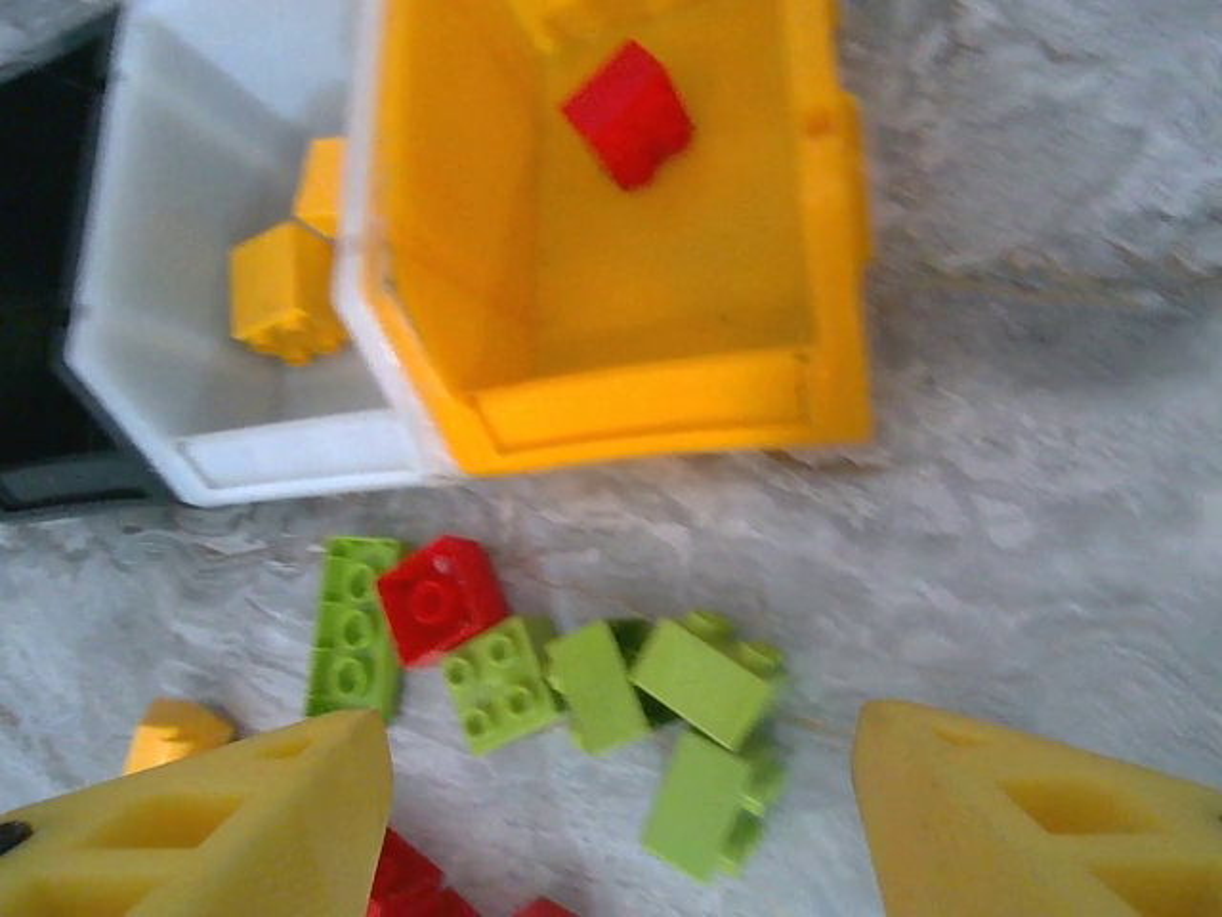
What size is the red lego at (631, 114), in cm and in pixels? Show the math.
Physical size ≈ 3.6 cm
Endpoints: (595, 75), (670, 157)
Size in the image = √((670 − 595)² + (157 − 75)²) = 111 px
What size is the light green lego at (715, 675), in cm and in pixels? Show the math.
Physical size ≈ 3.4 cm
Endpoints: (652, 635), (768, 708)
Size in the image = √((768 − 652)² + (708 − 635)²) = 137 px
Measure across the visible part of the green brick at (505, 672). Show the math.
Physical size ≈ 3.2 cm
Endpoints: (490, 628), (527, 735)
Size in the image = √((527 − 490)² + (735 − 628)²) = 113 px
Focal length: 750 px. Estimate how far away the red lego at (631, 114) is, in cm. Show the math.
Distance = focal length × physical size / size in the image = 750 × 3.6 / 111 = 24.3 cm
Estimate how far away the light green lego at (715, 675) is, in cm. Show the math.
Distance = focal length × physical size / size in the image = 750 × 3.4 / 137 = 18.6 cm
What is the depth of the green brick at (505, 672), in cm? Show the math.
Distance = focal length × physical size / size in the image = 750 × 3.2 / 113 = 21.2 cm
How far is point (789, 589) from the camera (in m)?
0.21
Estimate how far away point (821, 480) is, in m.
0.22
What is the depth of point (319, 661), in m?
0.26
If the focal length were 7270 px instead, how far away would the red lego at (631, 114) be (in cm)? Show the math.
Distance = focal length × physical size / size in the image = 7270 × 3.6 / 111 = 235.8 cm
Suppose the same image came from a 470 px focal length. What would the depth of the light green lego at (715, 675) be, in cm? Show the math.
Distance = focal length × physical size / size in the image = 470 × 3.4 / 137 = 11.7 cm
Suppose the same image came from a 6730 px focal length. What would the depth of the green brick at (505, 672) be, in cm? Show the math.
Distance = focal length × physical size / size in the image = 6730 × 3.2 / 113 = 190.6 cm
